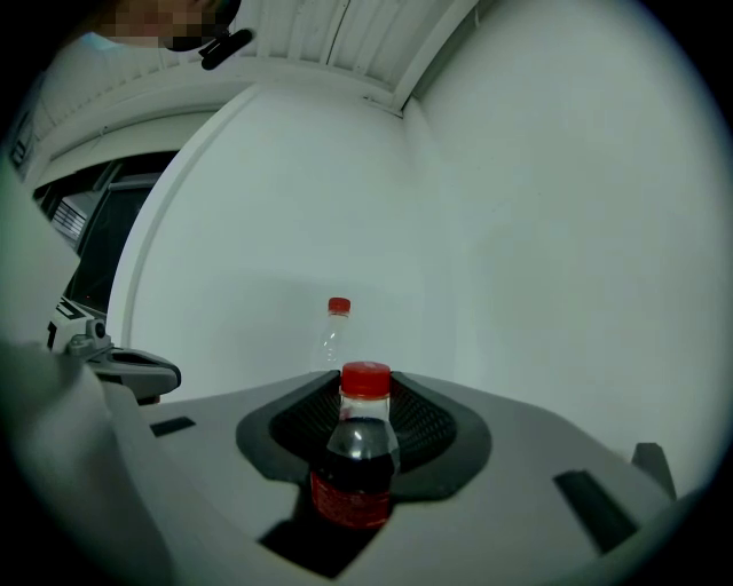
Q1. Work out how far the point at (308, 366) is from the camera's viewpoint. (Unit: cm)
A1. 41.1 cm

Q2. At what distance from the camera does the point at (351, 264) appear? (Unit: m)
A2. 0.515 m

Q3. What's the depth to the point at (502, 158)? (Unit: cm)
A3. 36.3 cm

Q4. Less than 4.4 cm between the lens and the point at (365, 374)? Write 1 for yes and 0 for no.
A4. 0

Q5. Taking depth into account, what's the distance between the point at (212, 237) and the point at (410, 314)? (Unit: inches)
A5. 25.2 in

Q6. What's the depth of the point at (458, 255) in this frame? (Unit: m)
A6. 0.488 m

